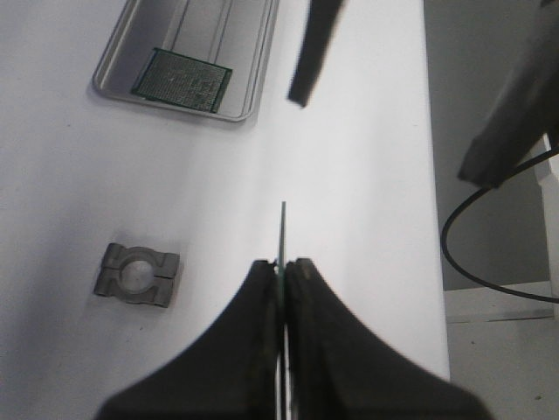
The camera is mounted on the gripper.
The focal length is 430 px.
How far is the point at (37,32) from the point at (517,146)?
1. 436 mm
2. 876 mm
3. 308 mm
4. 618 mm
1.

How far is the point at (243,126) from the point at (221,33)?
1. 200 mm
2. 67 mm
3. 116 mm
3.

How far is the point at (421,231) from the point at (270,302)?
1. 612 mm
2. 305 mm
2.

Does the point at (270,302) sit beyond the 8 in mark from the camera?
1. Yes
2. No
2.

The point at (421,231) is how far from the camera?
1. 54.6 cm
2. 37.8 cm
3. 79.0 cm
2.

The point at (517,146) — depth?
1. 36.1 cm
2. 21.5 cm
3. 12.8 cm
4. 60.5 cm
3.

